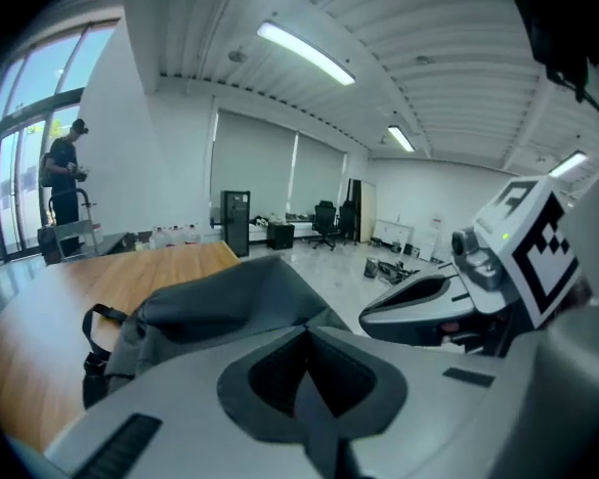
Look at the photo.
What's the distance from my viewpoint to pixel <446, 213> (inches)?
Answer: 123.6 in
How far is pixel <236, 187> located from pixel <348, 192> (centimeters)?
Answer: 335.0 cm
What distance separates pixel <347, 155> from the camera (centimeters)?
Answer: 438.8 cm
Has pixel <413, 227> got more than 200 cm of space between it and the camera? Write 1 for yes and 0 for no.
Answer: 1
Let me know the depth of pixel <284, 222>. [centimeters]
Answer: 339.6 cm
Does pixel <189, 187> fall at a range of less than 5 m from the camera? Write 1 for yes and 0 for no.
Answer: 1
